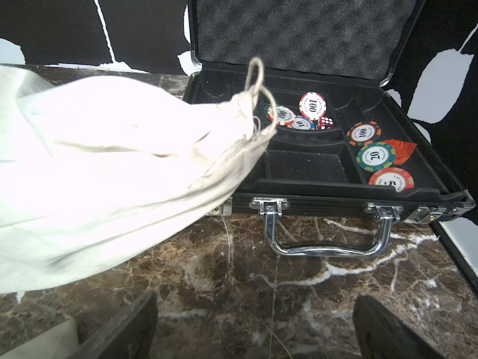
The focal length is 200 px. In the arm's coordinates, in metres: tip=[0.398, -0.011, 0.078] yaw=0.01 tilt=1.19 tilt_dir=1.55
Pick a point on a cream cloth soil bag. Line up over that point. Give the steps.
Cream cloth soil bag: at (98, 163)
Going straight down, the gripper lands at: (246, 330)
Error right in the picture: about -0.076 m
Error up in the picture: about 0.045 m
Picture right, in the arm's axes = (cos(yaw), sin(yaw)) = (cos(0.01), sin(0.01)) = (1.000, 0.010)
Picture up, in the arm's axes = (-sin(yaw), cos(yaw)) = (-0.010, 1.000)
Move = error right * picture right + error up * picture up = -0.076 * (1.000, 0.010) + 0.045 * (-0.010, 1.000) = (-0.076, 0.044) m
Target = tip + move = (0.398, -0.011) + (-0.076, 0.044) = (0.322, 0.033) m
Length of the move = sqrt((-0.076)^2 + 0.044^2) = 0.088 m
Lined up before moving (within 0.02 m)? 0.088 >= 0.02, so no
